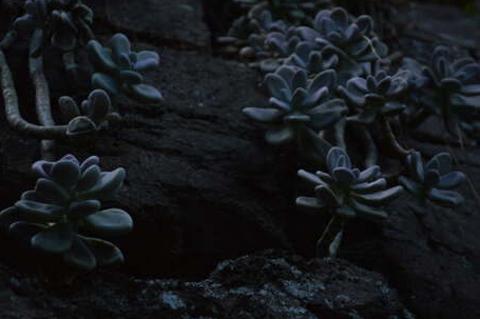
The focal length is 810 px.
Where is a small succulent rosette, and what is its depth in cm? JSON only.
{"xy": [71, 213], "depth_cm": 54.6}
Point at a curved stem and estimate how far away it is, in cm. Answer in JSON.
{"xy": [2, 63], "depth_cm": 65.8}
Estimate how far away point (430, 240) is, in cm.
70.3
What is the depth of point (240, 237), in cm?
66.1
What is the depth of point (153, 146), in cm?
68.1
